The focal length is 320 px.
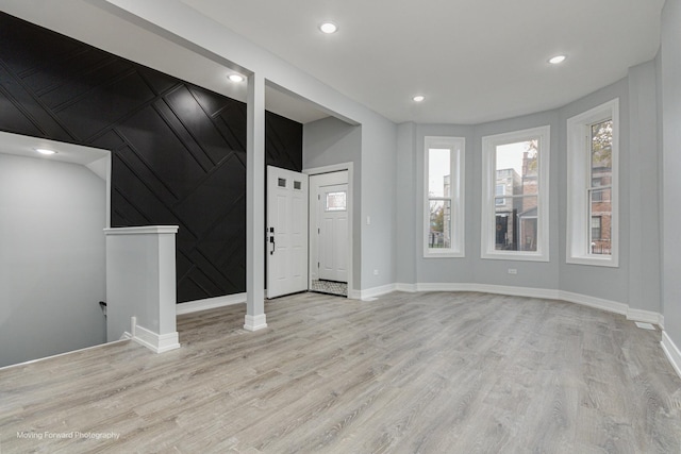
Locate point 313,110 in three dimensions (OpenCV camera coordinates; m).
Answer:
(-0.44, -1.88, 5.21)

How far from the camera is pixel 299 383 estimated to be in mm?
2258

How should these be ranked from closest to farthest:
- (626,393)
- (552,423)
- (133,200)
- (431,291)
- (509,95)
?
(552,423) < (626,393) < (133,200) < (509,95) < (431,291)

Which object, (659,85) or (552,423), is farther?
(659,85)

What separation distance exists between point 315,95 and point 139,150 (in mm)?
2269

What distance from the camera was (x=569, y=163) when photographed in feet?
16.0

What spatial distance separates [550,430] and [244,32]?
4005mm

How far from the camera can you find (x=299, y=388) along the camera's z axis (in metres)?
2.18

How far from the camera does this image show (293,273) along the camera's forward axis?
554cm

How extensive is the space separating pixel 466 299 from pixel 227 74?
15.5 feet

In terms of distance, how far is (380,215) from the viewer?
217 inches

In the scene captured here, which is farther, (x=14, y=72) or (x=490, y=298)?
(x=490, y=298)

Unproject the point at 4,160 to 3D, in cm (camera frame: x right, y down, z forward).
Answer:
(-412, -82, 397)

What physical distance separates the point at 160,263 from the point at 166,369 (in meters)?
0.92

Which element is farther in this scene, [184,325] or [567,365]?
[184,325]

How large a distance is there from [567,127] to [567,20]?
2391 mm

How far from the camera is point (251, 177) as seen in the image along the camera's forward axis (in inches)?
136

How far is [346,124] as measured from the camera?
5.32 m

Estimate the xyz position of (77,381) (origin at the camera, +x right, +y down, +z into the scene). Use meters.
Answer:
(-1.84, 1.08, 2.26)

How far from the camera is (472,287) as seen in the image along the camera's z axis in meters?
5.84

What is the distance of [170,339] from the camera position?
9.62 ft

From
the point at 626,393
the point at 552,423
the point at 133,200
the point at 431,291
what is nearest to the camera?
the point at 552,423

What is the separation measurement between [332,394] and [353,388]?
17 cm
